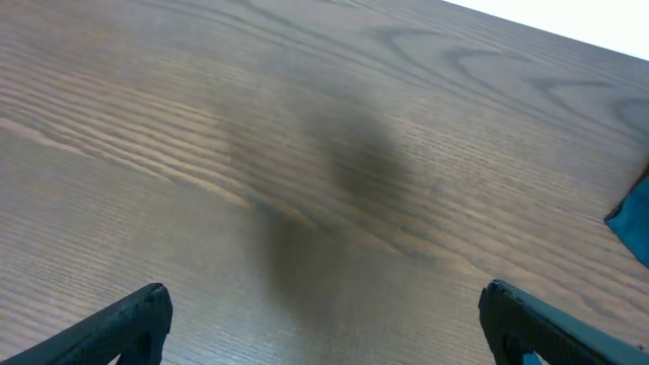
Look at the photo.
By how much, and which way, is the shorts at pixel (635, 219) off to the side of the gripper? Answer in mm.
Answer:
306 mm to the right
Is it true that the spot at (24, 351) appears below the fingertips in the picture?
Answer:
yes
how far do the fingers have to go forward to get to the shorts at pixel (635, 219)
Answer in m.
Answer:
0.205 m
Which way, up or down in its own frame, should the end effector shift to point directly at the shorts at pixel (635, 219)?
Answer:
down
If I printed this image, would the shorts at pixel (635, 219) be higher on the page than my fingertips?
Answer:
yes
